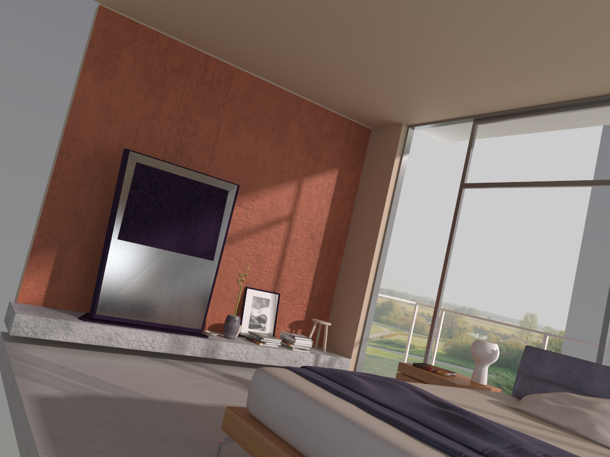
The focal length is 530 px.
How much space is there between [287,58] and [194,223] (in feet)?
6.18

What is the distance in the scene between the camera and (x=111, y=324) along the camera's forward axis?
472cm

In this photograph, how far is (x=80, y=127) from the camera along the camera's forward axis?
4965mm

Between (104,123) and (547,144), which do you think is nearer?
(104,123)

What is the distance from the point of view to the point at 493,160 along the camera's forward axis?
23067 millimetres

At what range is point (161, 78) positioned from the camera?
17.6 feet

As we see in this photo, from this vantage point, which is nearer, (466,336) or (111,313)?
(111,313)

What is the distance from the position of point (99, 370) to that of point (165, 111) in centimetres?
263

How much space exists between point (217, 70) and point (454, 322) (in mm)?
19170

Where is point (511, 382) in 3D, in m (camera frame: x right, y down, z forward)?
(8.59, 6.41, 21.98)

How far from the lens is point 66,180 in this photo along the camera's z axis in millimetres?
4921

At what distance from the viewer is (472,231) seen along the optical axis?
2282 centimetres

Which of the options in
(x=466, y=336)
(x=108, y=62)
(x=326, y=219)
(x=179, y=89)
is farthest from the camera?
(x=466, y=336)

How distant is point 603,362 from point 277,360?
3.04m

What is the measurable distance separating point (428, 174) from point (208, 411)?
20773 mm

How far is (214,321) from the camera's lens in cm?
582

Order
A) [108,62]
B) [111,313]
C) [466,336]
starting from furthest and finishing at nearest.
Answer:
[466,336], [108,62], [111,313]

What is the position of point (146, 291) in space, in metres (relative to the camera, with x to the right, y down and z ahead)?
(-1.47, 0.59, 4.91)

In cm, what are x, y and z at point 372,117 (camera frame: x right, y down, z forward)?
(83, -136, 646)

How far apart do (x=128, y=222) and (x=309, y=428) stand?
314cm

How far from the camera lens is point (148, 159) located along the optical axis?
194 inches

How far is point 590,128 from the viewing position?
22.8m

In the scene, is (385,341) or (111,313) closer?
(111,313)
